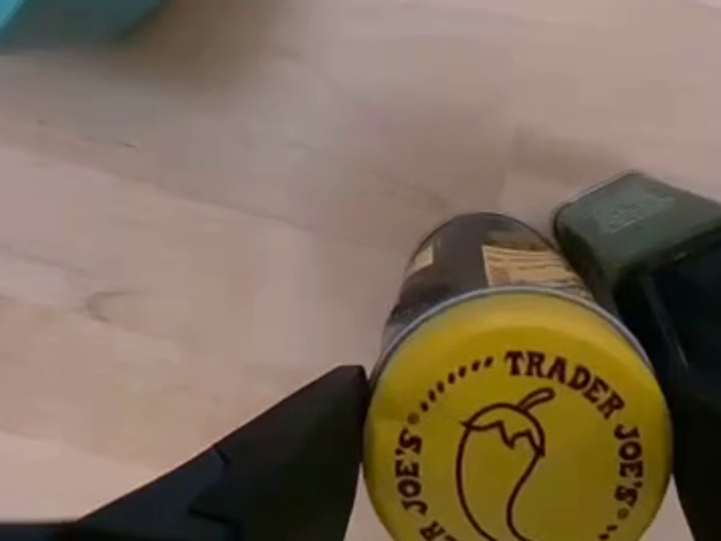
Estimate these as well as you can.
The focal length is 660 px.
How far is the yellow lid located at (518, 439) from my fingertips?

0.016 m

